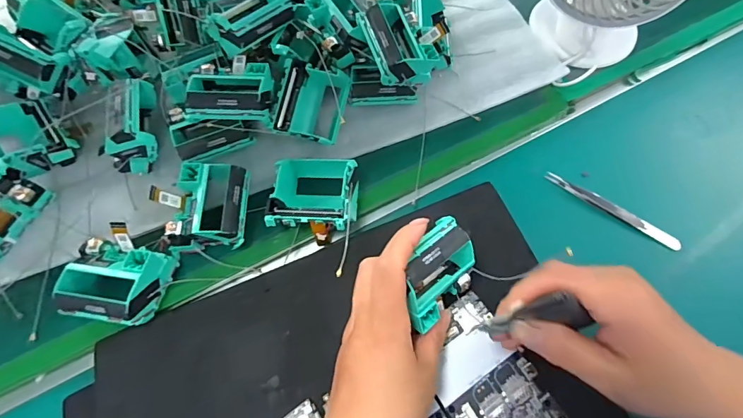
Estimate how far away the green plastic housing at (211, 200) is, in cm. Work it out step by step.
Edge pixels: (205, 163), (205, 247)
Actual size across the line of sight: about 7.3 cm
Apparent size = 247 - 163 = 84 px
Focal length: about 420 px
Depth = focal length * actual size / apparent size = 420 * 7.3 / 84 = 36.5 cm
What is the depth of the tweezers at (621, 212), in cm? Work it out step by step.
Edge pixels: (546, 173), (681, 248)
Actual size across the line of sight: about 14.2 cm
Apparent size = sqrt((681 - 546)^2 + (248 - 173)^2) = 154 px
Depth = focal length * actual size / apparent size = 420 * 14.2 / 154 = 38.7 cm
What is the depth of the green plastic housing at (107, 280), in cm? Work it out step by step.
Edge pixels: (59, 274), (165, 292)
Actual size across the line of sight: about 8.4 cm
Apparent size = sqrt((165 - 59)^2 + (292 - 274)^2) = 108 px
Depth = focal length * actual size / apparent size = 420 * 8.4 / 108 = 32.7 cm
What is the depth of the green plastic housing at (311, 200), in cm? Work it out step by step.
Edge pixels: (269, 195), (358, 195)
Actual size across the line of sight: about 7.7 cm
Apparent size = 358 - 269 = 89 px
Depth = focal length * actual size / apparent size = 420 * 7.7 / 89 = 36.3 cm
